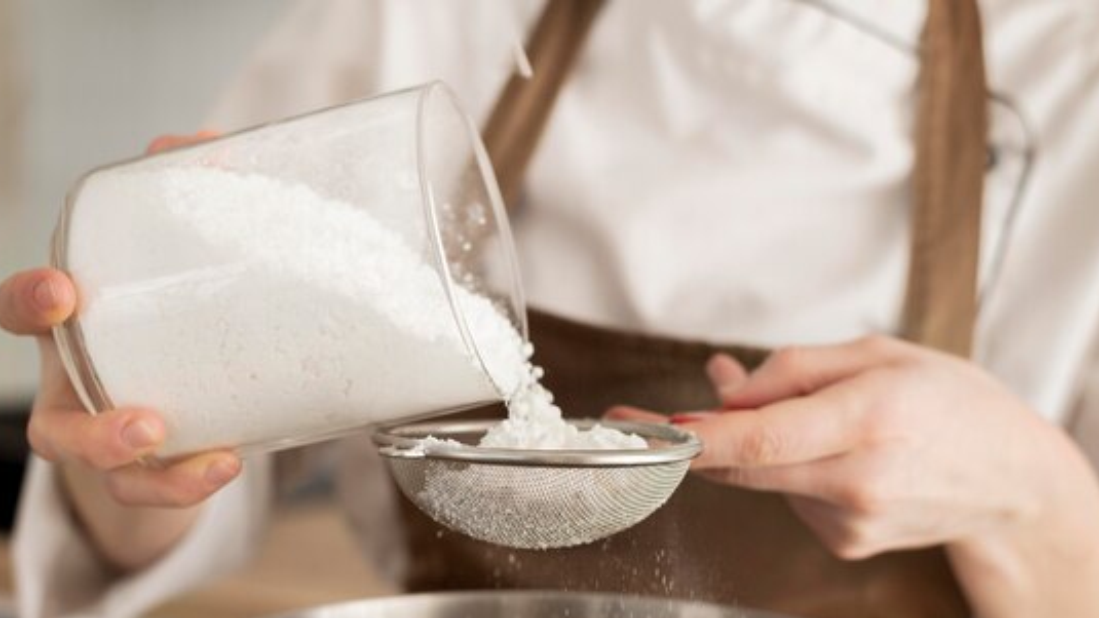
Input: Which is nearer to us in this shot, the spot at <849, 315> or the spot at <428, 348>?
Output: the spot at <428, 348>
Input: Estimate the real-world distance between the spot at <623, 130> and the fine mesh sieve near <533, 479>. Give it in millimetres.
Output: 289 millimeters
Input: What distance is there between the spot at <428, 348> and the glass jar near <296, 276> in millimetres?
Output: 40 millimeters
